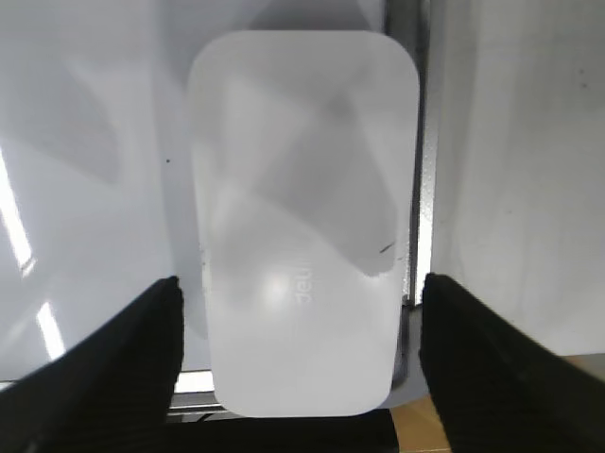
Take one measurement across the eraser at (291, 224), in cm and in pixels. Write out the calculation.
Actual size ≈ 6.6 cm
Endpoints: (198, 224), (408, 224)
Size in the image = 408 - 198 = 210 px
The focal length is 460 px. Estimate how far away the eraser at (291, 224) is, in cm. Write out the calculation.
Depth = focal length · actual size / size in the image = 460 · 6.6 / 210 = 14.5 cm
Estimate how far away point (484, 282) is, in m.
0.194
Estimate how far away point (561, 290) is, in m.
0.196
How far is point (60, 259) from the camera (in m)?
0.184
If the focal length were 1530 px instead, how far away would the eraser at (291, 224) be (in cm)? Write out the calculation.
Depth = focal length · actual size / size in the image = 1530 · 6.6 / 210 = 48.1 cm
